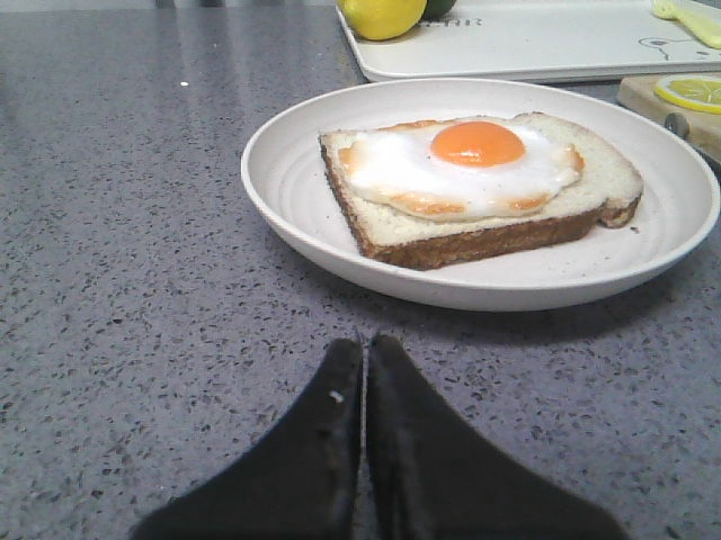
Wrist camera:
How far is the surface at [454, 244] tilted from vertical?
approximately 3 deg
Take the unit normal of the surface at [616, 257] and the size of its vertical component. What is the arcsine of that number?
approximately 78 deg
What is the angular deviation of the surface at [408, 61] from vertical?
approximately 89 deg
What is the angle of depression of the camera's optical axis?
approximately 37 deg
